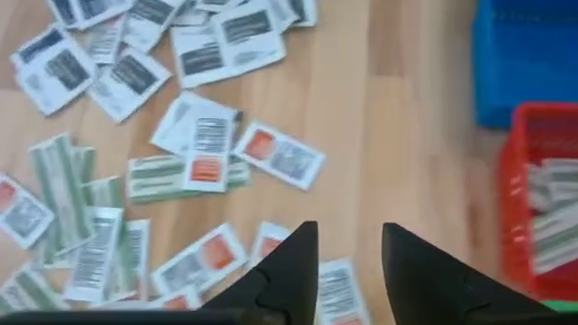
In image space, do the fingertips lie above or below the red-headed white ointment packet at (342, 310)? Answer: above
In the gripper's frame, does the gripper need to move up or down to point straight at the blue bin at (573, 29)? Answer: up
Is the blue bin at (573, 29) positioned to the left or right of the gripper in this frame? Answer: right
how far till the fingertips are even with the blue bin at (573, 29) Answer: 8.2 inches
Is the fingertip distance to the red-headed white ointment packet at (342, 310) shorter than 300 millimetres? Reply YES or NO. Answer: YES
